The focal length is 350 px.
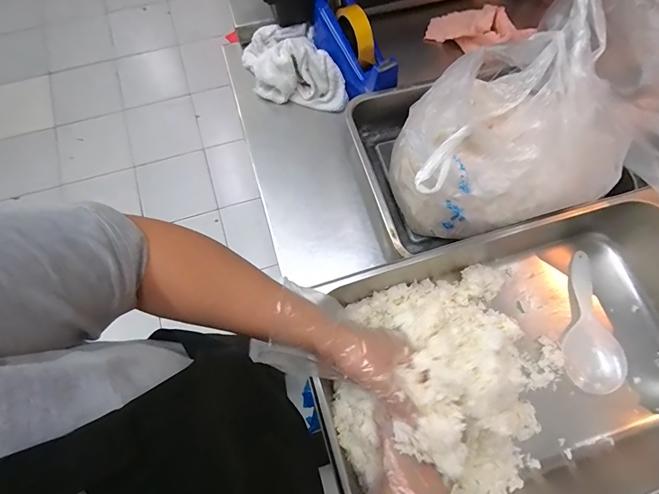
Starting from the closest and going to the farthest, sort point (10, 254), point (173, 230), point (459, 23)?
1. point (10, 254)
2. point (173, 230)
3. point (459, 23)

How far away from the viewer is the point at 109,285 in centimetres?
24.0

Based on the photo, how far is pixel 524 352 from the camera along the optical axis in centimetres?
50.1

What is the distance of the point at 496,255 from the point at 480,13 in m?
0.492

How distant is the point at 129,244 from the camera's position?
0.263 metres

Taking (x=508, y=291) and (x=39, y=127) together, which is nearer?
(x=508, y=291)

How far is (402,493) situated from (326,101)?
587mm

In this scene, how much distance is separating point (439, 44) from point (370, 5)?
0.515ft

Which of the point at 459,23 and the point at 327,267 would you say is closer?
the point at 327,267

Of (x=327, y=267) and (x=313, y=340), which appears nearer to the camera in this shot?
(x=313, y=340)

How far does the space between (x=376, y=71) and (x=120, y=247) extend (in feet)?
1.518

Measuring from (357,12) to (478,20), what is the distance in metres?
0.273

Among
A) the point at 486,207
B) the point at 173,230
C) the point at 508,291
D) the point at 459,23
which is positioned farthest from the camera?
the point at 459,23

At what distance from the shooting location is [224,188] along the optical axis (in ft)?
5.280

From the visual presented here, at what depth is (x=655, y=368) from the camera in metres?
0.499

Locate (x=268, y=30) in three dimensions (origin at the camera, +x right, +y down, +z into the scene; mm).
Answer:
(-112, -400, 646)

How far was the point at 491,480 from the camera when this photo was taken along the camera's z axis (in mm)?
416

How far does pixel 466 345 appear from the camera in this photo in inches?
15.82

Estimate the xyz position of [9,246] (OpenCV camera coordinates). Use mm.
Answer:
(-166, -1, 182)

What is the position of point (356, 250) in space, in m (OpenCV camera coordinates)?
(0.043, 0.006, 0.555)

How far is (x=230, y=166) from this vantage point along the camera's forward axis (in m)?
1.640

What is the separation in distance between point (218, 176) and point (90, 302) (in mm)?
1503

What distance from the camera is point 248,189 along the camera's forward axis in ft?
5.268
